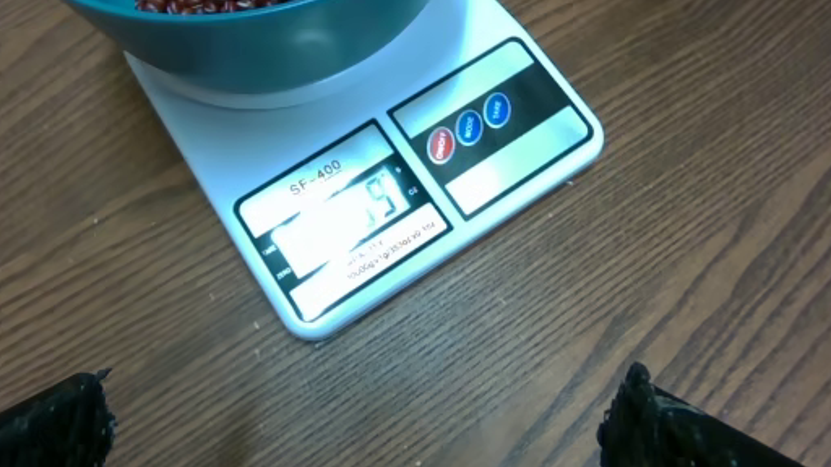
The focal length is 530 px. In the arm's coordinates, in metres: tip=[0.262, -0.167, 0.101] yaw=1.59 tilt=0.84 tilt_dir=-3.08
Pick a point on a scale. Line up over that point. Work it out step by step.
Scale: pixel (367, 167)
Where the gripper would land: (378, 419)
Gap right in the image ≈ -0.003 m
Gap up in the image ≈ 0.094 m
Image right, in the arm's axes = (cos(yaw), sin(yaw)) = (cos(1.59), sin(1.59)) = (-0.019, 1.000)
Image up, in the arm's axes = (-sin(yaw), cos(yaw)) = (-1.000, -0.019)
Move = gap right * image right + gap up * image up = -0.003 * (-0.019, 1.000) + 0.094 * (-1.000, -0.019) = (-0.094, -0.005) m
New position = tip + move = (0.262, -0.167) + (-0.094, -0.005) = (0.168, -0.172) m
Distance to move = sqrt((-0.094)^2 + (-0.005)^2) = 0.094 m
Lined up to begin with (within 0.02 m)? 0.094 >= 0.02, so no
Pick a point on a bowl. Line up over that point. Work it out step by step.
Bowl: pixel (276, 47)
Where the gripper would land: (378, 419)
Gap right in the image ≈ -0.026 m
Gap up in the image ≈ 0.098 m
Image right, in the arm's axes = (cos(yaw), sin(yaw)) = (cos(1.59), sin(1.59)) = (-0.019, 1.000)
Image up, in the arm's axes = (-sin(yaw), cos(yaw)) = (-1.000, -0.019)
Move = gap right * image right + gap up * image up = -0.026 * (-0.019, 1.000) + 0.098 * (-1.000, -0.019) = (-0.098, -0.028) m
New position = tip + move = (0.262, -0.167) + (-0.098, -0.028) = (0.164, -0.195) m
Distance to move = sqrt((-0.098)^2 + (-0.028)^2) = 0.102 m
Lined up to begin with (within 0.02 m)? 0.102 >= 0.02, so no
